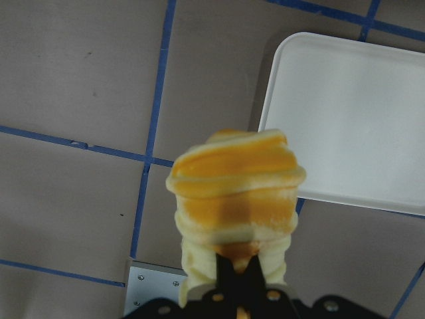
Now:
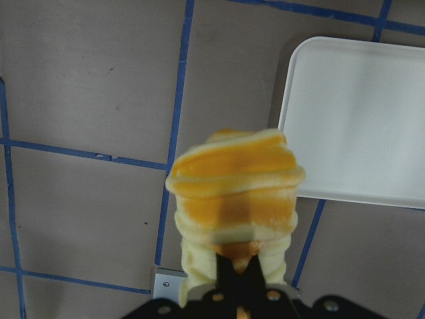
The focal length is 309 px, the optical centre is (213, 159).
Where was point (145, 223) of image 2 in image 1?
[121, 215]
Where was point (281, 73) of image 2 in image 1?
[265, 67]
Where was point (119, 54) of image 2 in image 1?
[98, 38]
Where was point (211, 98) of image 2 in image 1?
[193, 89]
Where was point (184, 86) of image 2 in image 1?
[166, 76]
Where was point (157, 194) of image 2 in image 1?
[134, 186]
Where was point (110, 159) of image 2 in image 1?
[86, 147]
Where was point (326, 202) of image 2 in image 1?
[305, 201]
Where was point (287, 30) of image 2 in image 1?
[274, 23]
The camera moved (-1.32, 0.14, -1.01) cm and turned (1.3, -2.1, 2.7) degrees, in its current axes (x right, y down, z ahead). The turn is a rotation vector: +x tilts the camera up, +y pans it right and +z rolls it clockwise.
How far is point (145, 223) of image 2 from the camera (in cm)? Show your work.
Same point in image 1: (121, 215)
Lens distortion: small
Corrected for the turn = (121, 215) rotated by (-1.3, 2.1, -2.7) degrees = (136, 226)
Parallax in x = 136 − 145 = -9 px, too small to triangulate
Estimated depth ≈ 49.8 cm
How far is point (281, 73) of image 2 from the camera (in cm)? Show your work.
Same point in image 1: (265, 67)
Lens distortion: small
Corrected for the turn = (265, 67) rotated by (-1.3, 2.1, -2.7) degrees = (272, 71)
Parallax in x = 272 − 281 = -9 px, too small to triangulate
Estimated depth ≈ 40.6 cm
